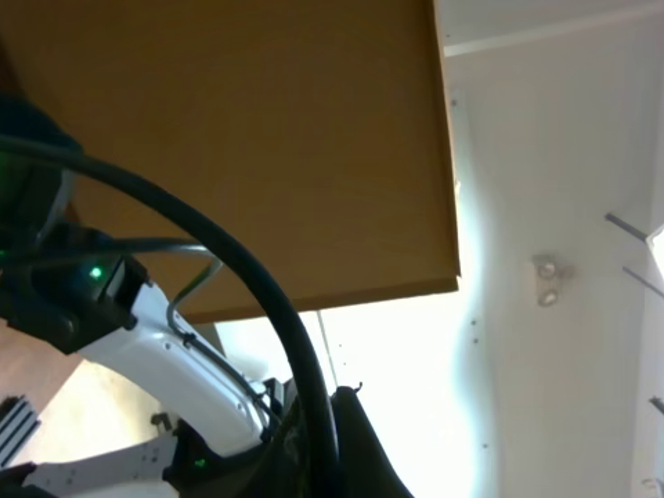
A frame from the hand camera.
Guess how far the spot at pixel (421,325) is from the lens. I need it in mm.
approximately 3002 millimetres
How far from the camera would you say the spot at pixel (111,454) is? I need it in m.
approximately 0.496 metres
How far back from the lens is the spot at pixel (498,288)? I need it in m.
approximately 2.876 metres
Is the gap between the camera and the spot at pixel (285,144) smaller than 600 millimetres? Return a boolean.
false
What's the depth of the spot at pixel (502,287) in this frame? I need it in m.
approximately 2.869 metres
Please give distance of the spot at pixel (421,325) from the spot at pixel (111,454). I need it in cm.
approximately 265.8 centimetres
